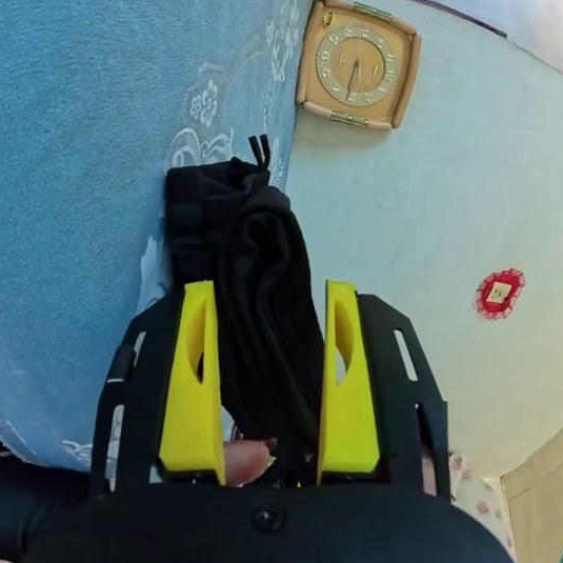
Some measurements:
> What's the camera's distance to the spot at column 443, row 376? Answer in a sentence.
The camera sees the spot at column 443, row 376 at a depth of 141.9 cm.
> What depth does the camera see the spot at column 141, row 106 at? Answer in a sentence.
Along the camera's viewing axis, the spot at column 141, row 106 is 13.9 cm out.
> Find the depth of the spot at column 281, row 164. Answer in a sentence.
The distance between the camera and the spot at column 281, row 164 comes out to 79.2 cm.
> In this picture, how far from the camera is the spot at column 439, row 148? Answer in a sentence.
The distance between the lens and the spot at column 439, row 148 is 90.0 cm.
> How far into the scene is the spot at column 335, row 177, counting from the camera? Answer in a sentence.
The spot at column 335, row 177 appears at a camera distance of 100.0 cm.
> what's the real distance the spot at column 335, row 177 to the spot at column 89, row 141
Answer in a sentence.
A string stretched from the spot at column 335, row 177 to the spot at column 89, row 141 would measure 97.8 cm.
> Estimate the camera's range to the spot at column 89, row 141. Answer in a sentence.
The spot at column 89, row 141 is at a depth of 11.1 cm.
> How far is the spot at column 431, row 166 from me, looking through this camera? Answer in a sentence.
The camera sees the spot at column 431, row 166 at a depth of 93.4 cm.
